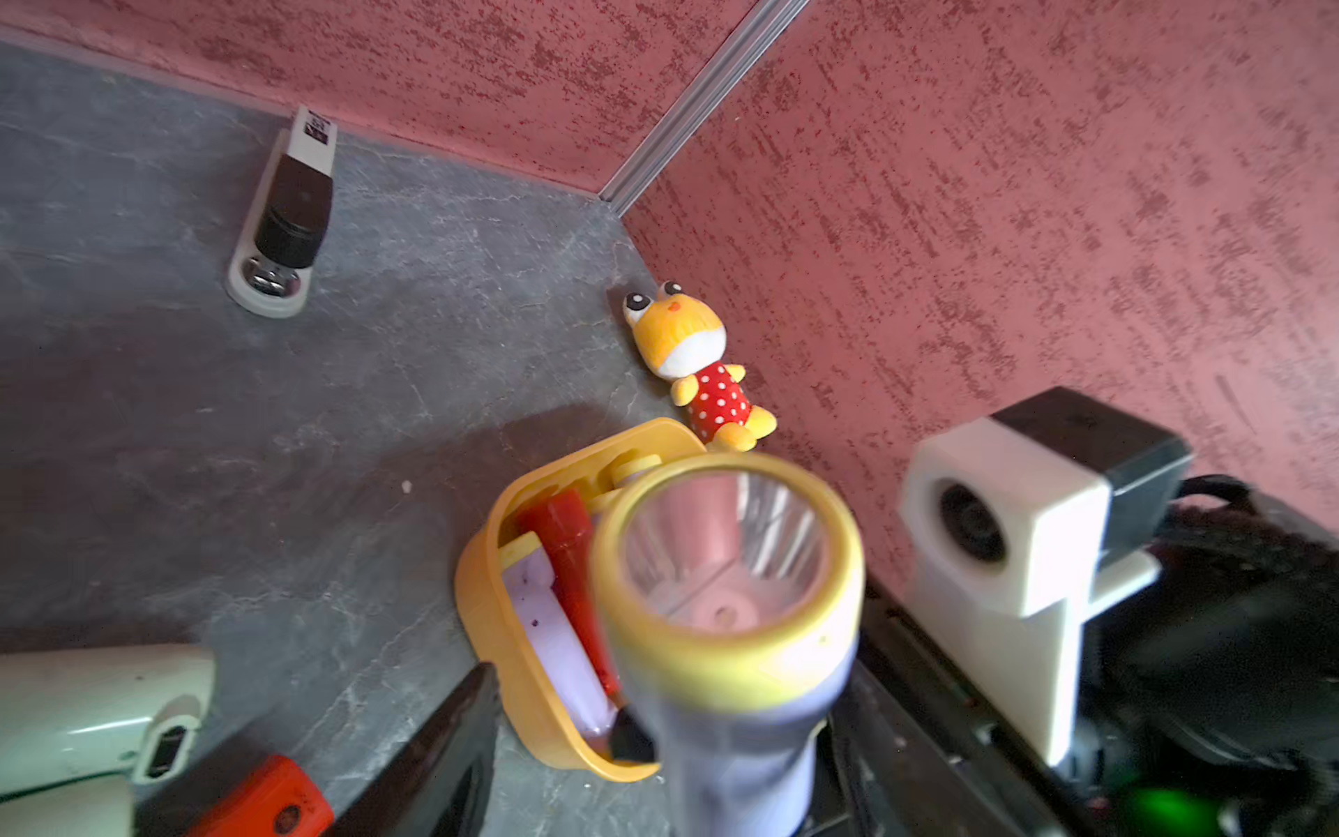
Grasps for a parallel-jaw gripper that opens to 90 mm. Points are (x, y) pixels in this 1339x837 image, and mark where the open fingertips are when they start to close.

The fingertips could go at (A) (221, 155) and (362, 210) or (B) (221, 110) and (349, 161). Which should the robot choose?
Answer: A

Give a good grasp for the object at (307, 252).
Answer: [[248, 170], [339, 212]]

